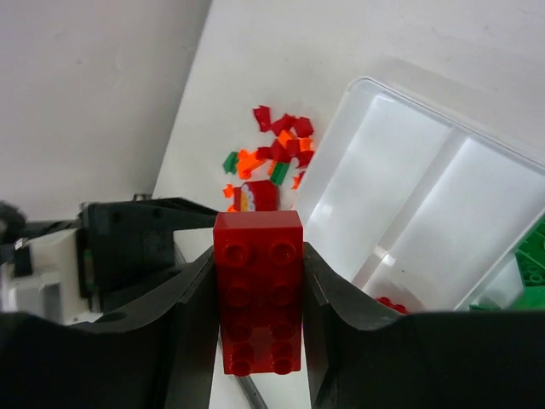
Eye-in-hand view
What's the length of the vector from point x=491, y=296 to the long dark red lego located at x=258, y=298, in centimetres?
22.1

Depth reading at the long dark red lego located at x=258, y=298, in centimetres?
12.2

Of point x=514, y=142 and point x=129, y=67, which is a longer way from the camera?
point x=129, y=67

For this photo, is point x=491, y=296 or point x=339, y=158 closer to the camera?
point x=491, y=296

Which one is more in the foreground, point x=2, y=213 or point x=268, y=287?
point x=268, y=287

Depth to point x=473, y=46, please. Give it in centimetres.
27.3

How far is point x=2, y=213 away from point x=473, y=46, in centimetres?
38.7

